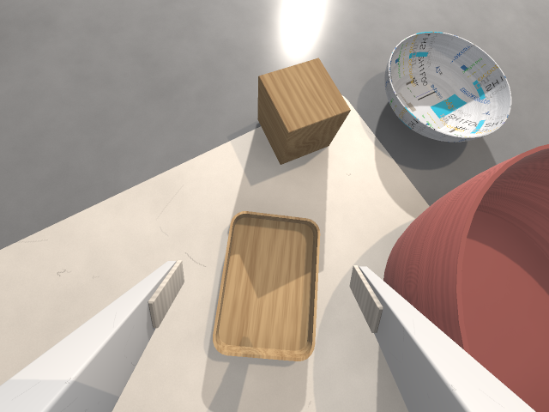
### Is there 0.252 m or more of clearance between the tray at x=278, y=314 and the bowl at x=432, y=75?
No

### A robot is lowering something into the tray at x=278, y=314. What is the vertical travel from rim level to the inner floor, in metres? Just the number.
0.014

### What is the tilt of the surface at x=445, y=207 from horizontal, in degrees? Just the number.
84

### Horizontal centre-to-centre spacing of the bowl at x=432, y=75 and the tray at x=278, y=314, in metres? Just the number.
0.241

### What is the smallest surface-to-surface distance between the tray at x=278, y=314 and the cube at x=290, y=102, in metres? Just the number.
0.051

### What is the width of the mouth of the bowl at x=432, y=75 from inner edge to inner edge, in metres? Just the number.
0.117

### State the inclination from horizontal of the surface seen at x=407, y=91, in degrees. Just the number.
1

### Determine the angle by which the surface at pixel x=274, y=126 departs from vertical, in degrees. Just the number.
0

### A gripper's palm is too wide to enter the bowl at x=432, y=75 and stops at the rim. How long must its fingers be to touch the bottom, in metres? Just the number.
0.033

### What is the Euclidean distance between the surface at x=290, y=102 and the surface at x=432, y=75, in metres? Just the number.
0.193

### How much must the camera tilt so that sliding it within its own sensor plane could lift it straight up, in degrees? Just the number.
74

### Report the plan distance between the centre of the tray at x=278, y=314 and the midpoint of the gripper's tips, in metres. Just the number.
0.010

